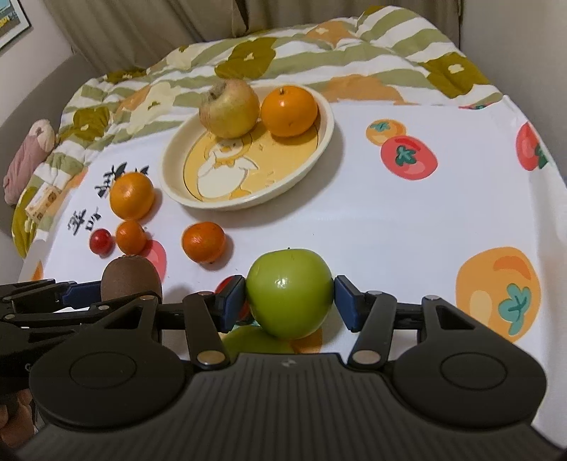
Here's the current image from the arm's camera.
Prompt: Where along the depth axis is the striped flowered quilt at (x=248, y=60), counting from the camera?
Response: 0.810 m

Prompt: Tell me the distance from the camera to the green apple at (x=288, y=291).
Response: 0.124 m

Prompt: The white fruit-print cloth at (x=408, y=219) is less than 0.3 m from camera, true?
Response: Yep

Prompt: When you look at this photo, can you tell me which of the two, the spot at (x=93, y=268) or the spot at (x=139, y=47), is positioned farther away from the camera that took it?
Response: The spot at (x=139, y=47)

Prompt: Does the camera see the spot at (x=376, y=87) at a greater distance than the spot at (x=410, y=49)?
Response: Nope

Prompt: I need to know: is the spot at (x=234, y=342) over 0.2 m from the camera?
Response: Nope

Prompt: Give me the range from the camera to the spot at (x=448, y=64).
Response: 0.580 m

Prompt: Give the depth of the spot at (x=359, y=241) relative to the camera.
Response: 0.210 m

